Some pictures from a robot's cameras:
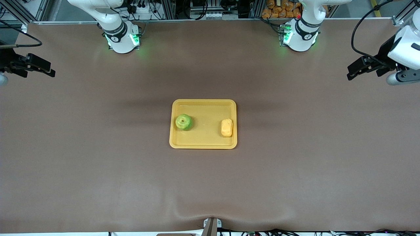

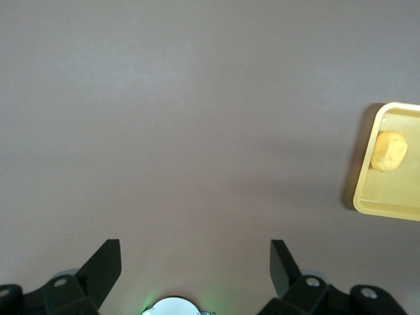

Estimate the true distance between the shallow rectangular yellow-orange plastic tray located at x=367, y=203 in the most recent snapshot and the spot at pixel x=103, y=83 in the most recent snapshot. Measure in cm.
68.7 cm

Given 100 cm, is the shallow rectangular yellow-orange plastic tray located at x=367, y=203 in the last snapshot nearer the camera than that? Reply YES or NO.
YES

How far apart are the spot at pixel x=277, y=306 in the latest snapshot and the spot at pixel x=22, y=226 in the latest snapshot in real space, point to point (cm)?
79.5 cm

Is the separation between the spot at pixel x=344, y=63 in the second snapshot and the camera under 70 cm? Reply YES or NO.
YES

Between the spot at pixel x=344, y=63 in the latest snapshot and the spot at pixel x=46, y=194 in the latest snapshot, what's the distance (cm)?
78.0 cm

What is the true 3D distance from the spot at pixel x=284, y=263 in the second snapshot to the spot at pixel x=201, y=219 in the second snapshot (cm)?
53.5 cm

